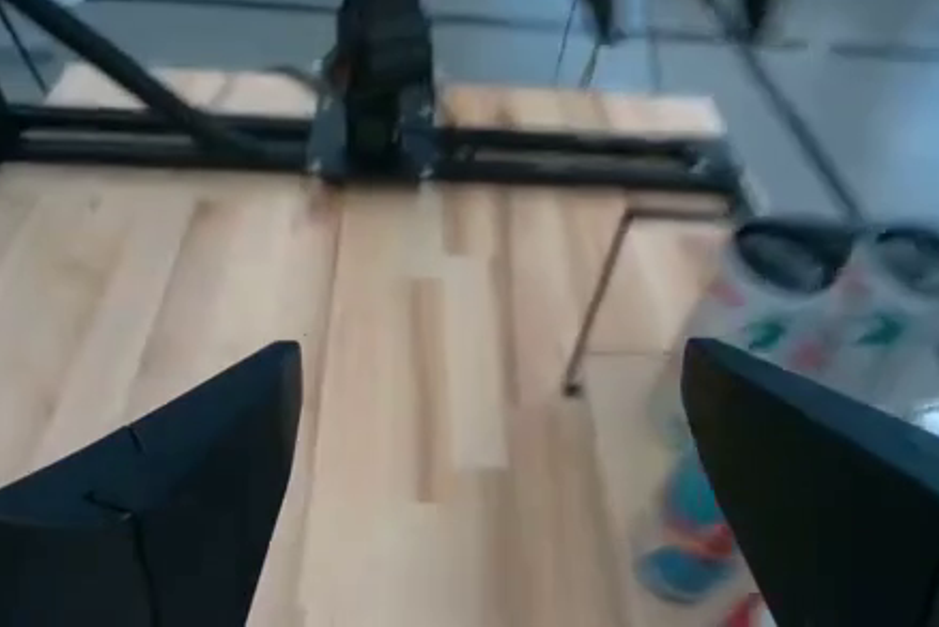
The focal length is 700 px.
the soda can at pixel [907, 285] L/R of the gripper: right
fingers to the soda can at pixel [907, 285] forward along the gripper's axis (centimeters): 23
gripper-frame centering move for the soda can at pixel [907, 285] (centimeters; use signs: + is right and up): (23, -9)
